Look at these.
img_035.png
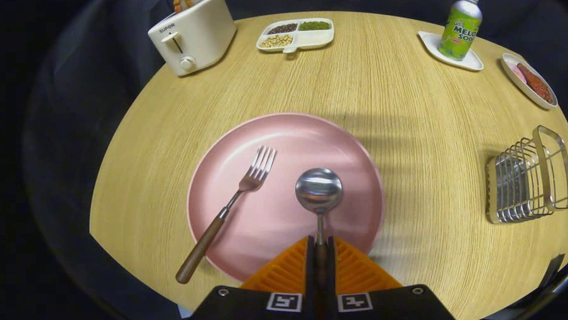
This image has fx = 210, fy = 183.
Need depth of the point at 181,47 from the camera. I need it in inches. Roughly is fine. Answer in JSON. {"answer_in": 12}
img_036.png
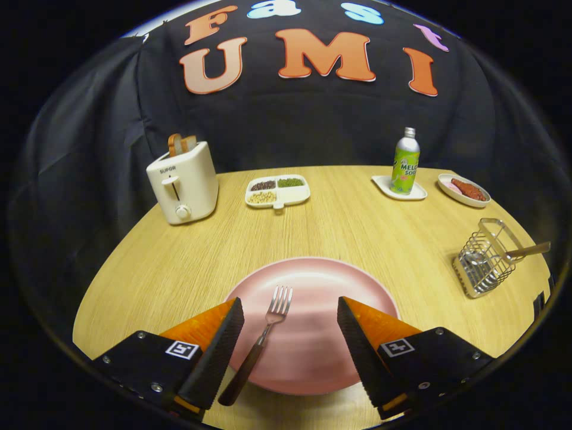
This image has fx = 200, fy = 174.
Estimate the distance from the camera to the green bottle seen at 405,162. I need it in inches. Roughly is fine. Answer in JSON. {"answer_in": 16}
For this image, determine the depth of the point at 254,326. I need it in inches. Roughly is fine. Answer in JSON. {"answer_in": 8}
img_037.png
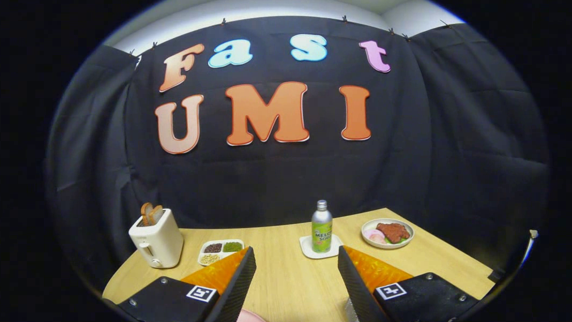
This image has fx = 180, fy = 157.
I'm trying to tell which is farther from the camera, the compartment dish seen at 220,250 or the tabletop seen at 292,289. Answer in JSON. {"answer": "compartment dish"}
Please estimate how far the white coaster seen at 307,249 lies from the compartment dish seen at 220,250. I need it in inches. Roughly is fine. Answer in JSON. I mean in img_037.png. {"answer_in": 11}
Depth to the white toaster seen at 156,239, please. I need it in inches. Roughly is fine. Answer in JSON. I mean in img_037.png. {"answer_in": 14}
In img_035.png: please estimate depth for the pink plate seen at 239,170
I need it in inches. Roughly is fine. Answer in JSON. {"answer_in": 10}
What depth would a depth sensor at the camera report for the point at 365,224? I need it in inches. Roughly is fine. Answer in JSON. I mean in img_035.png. {"answer_in": 7}
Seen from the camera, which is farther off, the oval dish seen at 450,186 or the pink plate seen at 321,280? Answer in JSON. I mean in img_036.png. {"answer": "oval dish"}
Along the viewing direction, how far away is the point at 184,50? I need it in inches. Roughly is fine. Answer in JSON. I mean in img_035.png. {"answer_in": 13}
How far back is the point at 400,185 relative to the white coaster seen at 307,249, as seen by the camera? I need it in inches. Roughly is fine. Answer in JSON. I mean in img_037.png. {"answer_in": 11}
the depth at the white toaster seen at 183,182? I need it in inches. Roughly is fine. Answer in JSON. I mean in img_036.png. {"answer_in": 14}
